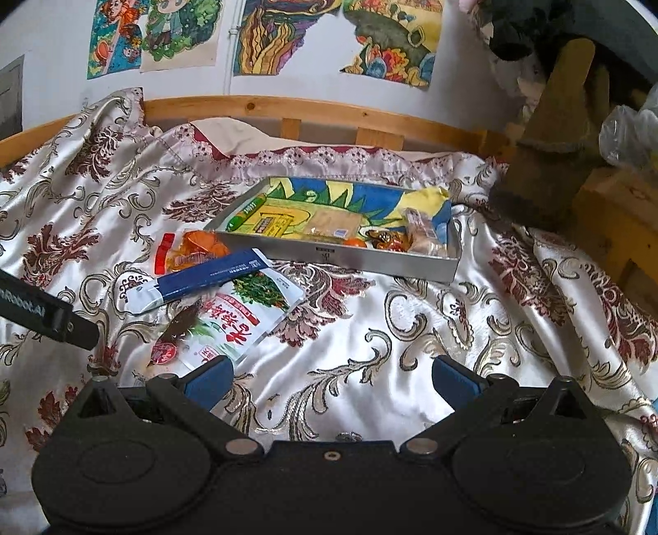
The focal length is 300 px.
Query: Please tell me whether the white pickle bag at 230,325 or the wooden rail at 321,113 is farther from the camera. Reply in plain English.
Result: That would be the wooden rail.
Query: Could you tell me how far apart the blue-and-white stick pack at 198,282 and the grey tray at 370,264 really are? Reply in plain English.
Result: 20.9 centimetres or so.
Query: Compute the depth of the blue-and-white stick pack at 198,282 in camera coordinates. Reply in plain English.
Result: Its depth is about 32.1 centimetres.
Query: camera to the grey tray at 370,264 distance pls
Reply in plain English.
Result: Approximately 38.4 centimetres.
